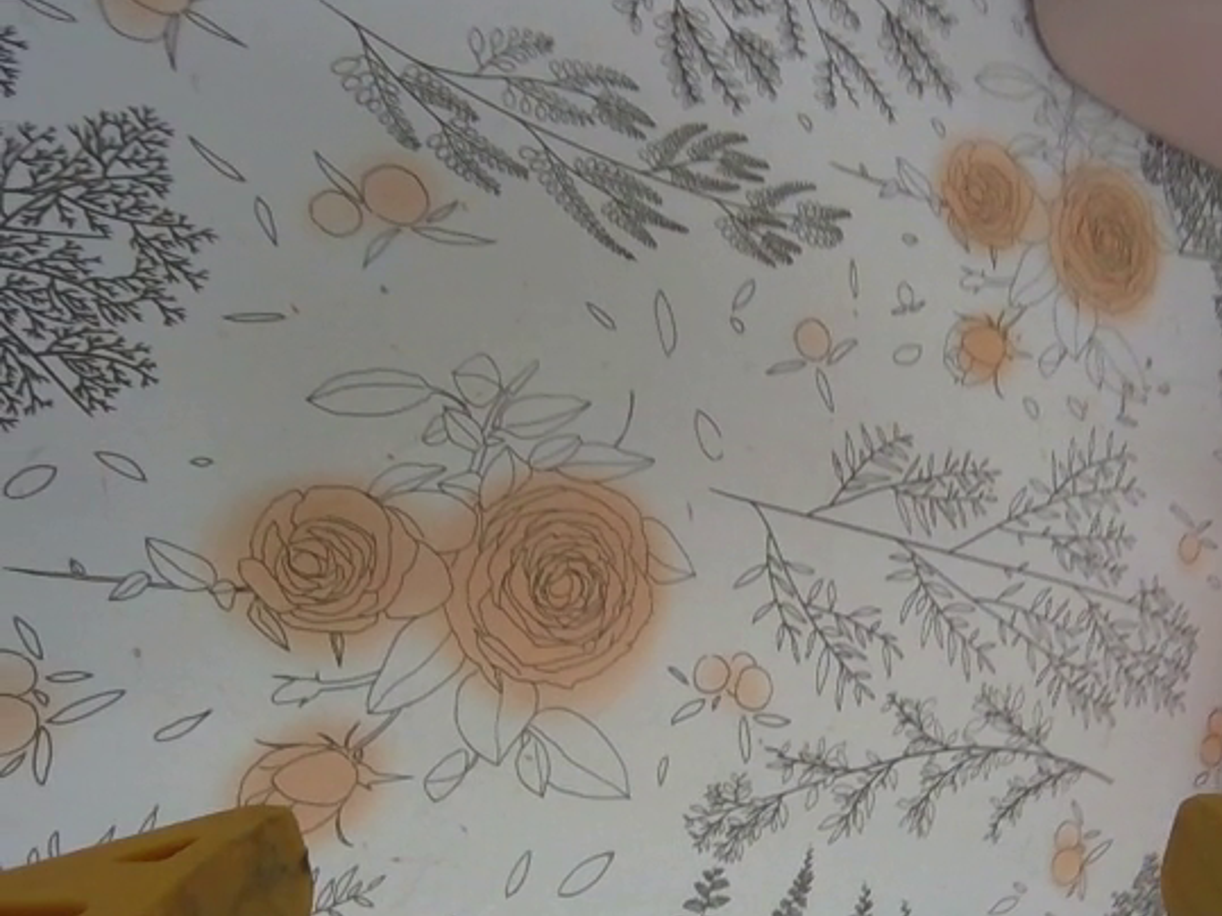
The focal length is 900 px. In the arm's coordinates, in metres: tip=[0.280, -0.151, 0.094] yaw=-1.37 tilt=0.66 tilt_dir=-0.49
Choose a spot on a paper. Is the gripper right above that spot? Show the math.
Paper: pixel (672, 450)
Where the gripper would land: (533, 718)
Offset right in the image ≈ 0.029 m
Offset up in the image ≈ 0.052 m
Image right, in the arm's axes = (cos(yaw), sin(yaw)) = (cos(-1.37), sin(-1.37)) = (0.199, -0.980)
Image up, in the arm's axes = (-sin(yaw), cos(yaw)) = (0.980, 0.199)
Move = offset right × image right + offset up × image up = 0.029 × (0.199, -0.980) + 0.052 × (0.980, 0.199) = (0.057, -0.018) m
New position = tip + move = (0.280, -0.151) + (0.057, -0.018) = (0.337, -0.169) m
Length of the move = √(0.057² + (-0.018)²) = 0.060 m
Lined up (within 0.02 m)? 0.060 ≥ 0.02, so no
